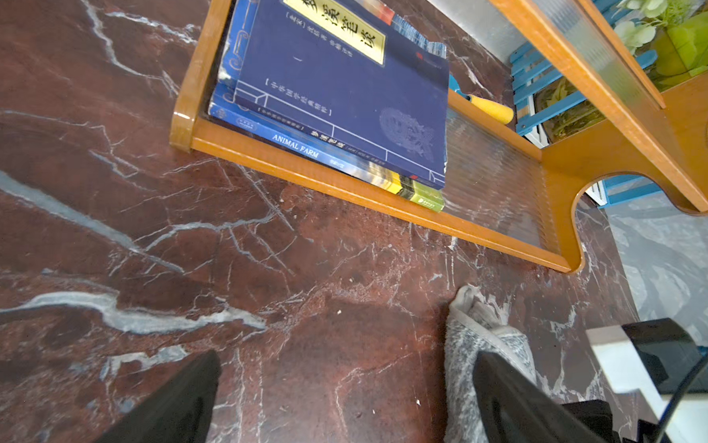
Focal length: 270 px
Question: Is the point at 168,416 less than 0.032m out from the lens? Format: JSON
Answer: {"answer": false}

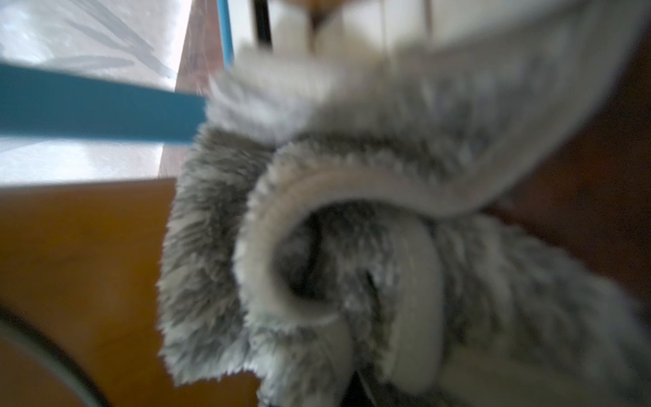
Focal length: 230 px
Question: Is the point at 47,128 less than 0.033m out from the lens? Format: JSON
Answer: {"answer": false}

